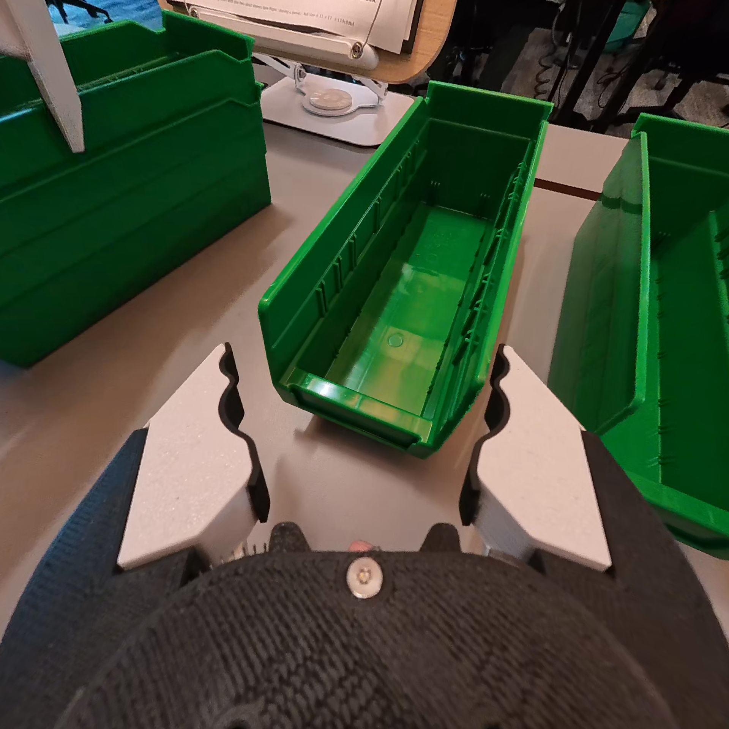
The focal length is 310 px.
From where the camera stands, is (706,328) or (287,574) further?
(706,328)

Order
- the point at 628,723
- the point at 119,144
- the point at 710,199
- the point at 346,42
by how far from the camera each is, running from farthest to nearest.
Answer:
the point at 346,42 → the point at 710,199 → the point at 119,144 → the point at 628,723

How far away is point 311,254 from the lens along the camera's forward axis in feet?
0.527

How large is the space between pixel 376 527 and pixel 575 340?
0.180 m

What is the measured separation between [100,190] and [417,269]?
0.244 metres

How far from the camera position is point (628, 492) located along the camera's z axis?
0.220 ft

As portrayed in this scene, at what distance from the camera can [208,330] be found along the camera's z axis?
0.255 m

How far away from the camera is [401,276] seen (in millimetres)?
289

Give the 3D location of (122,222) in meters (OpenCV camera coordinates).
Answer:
(-0.177, -0.104, 0.225)

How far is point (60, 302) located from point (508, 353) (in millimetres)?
295

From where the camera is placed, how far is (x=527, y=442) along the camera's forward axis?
0.079 meters

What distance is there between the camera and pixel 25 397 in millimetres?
220

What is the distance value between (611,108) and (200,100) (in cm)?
194.0

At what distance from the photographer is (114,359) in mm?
238

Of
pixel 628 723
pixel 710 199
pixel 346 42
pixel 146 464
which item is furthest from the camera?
pixel 346 42

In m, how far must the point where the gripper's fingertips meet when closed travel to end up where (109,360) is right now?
0.216

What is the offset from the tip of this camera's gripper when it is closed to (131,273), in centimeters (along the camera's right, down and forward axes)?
(-19.2, -6.0, 9.9)

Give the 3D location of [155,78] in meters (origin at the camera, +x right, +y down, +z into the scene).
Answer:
(-0.133, -0.182, 0.194)

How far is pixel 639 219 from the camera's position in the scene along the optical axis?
180mm

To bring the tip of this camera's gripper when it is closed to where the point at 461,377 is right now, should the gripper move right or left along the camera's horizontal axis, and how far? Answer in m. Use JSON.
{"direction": "right", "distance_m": 0.048}

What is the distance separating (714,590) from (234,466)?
0.895 ft

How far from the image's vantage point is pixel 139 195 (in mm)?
224

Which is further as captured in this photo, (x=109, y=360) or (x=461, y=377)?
(x=109, y=360)

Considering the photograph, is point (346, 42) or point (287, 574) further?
point (346, 42)

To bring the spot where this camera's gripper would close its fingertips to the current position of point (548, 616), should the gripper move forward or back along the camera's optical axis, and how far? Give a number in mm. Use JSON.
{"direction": "back", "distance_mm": 107}

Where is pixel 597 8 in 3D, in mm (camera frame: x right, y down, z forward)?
(774, -1183, 1016)

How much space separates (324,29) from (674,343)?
16.66 inches
